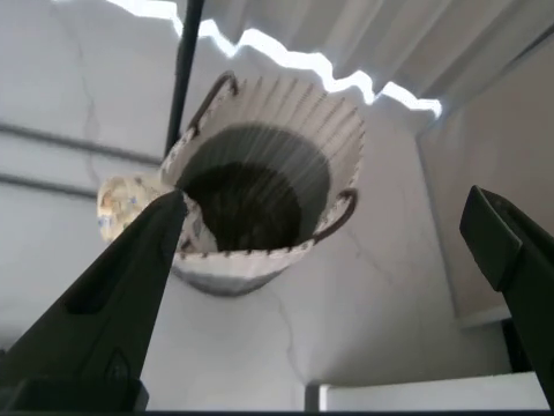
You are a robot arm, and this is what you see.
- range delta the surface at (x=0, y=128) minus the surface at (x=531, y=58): -0.21 m
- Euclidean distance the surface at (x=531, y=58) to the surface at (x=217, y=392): 1.44 m
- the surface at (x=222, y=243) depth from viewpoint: 1.07 m
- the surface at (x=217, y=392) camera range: 0.92 m
